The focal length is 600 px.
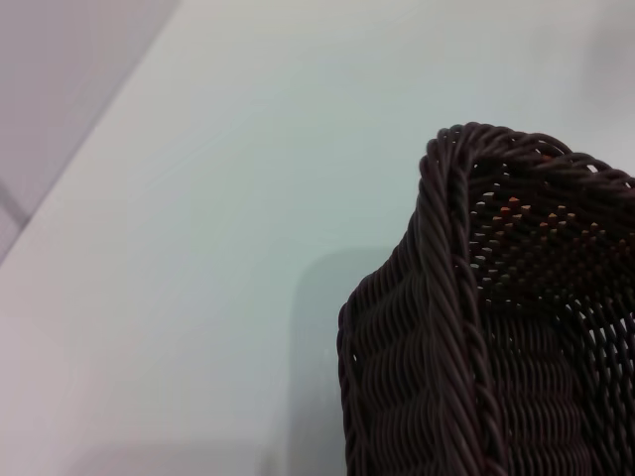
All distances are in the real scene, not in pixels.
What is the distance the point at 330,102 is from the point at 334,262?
0.416 feet

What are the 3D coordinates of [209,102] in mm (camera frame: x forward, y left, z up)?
(423, 71, 97)

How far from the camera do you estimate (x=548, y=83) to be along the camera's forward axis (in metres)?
0.498

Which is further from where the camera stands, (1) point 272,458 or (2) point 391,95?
(2) point 391,95

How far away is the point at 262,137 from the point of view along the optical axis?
1.371 ft

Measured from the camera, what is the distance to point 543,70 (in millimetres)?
504

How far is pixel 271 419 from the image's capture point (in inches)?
13.32

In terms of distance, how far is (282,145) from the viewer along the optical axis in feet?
1.371

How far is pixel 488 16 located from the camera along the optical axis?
519 millimetres

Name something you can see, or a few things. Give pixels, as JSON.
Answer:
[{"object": "braid", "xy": [452, 297]}]

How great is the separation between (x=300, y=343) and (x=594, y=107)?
323 mm

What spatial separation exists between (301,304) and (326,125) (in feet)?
0.451

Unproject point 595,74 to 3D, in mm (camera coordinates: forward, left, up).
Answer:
(515, -240, 140)

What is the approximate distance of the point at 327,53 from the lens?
1.512 feet

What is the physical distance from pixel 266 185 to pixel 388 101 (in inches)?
4.79

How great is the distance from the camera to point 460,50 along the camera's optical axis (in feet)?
1.618
